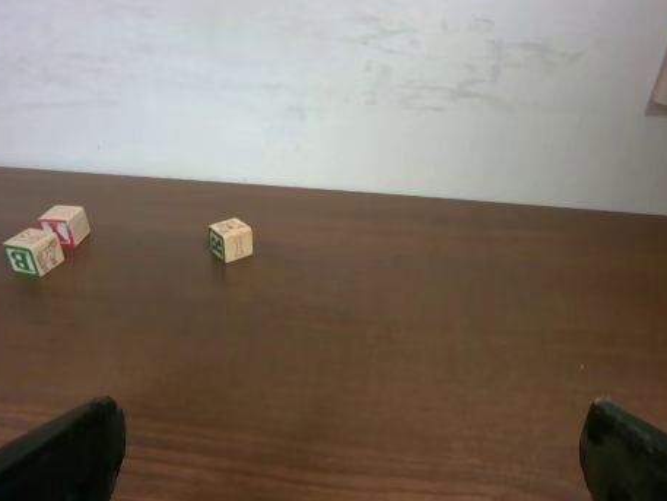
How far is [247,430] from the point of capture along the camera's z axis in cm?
29.7

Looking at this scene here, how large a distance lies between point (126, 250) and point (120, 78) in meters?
0.244

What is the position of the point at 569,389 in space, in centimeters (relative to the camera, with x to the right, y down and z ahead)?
(17.2, 10.1, 33.7)

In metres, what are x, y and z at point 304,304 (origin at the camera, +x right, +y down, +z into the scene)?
(-0.025, 0.047, 0.412)

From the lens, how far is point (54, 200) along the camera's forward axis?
572 mm

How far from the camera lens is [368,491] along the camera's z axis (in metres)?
0.263

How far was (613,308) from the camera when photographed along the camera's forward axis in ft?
1.395

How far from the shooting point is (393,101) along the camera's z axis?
1.876 ft

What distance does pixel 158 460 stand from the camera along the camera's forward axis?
0.904 feet

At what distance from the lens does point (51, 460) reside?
7.4cm

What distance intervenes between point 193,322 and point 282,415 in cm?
12.2

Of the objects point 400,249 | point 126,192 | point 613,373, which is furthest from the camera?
point 126,192

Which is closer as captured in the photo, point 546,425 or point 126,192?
point 546,425

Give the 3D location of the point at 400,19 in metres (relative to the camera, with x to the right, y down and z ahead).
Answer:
(0.076, -0.258, 0.526)

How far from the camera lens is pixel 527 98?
0.556 metres

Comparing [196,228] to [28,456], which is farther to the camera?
[196,228]

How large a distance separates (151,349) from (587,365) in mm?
333

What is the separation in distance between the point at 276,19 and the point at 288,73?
60 mm

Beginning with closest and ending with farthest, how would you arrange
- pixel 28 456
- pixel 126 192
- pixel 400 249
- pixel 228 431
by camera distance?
1. pixel 28 456
2. pixel 228 431
3. pixel 400 249
4. pixel 126 192

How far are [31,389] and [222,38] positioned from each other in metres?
0.418

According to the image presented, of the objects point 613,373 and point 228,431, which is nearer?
point 228,431

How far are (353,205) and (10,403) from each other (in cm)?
40.3

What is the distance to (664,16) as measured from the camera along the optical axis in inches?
19.65
